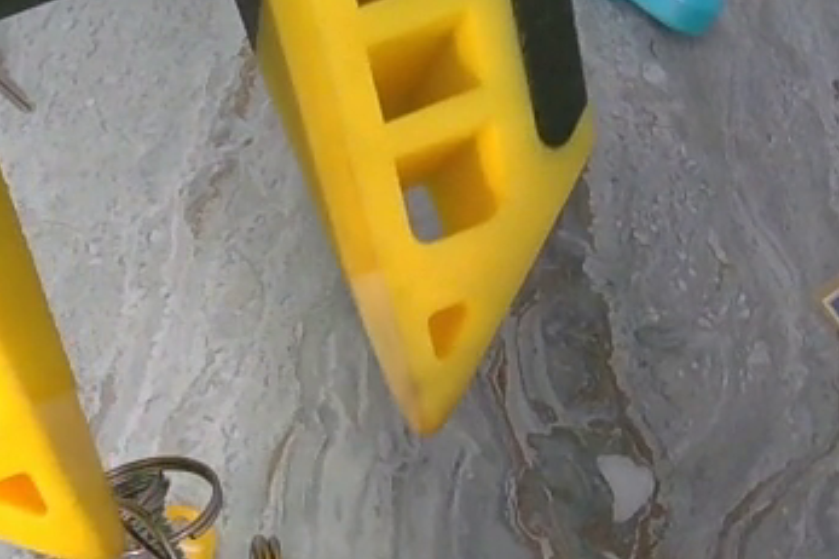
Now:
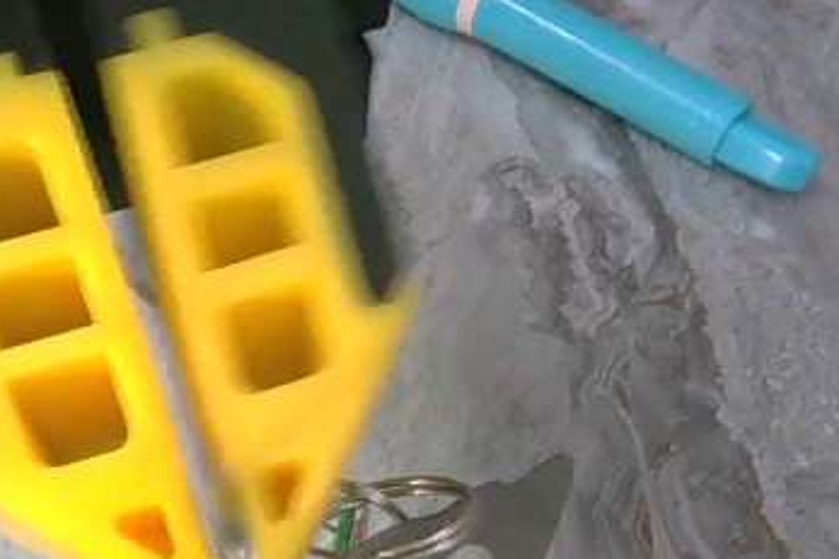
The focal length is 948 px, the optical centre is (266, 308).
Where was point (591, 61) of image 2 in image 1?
out of view
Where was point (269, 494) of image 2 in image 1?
moved
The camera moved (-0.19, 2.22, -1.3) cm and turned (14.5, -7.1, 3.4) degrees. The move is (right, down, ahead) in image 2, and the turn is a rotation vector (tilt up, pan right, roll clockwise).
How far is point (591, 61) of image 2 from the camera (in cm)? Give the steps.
Match in image 1: out of view, so can't triangulate
Depth ≈ 42.5 cm
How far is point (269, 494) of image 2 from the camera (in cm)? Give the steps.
Match in image 1: it moved, so can't triangulate
Depth ≈ 10.0 cm
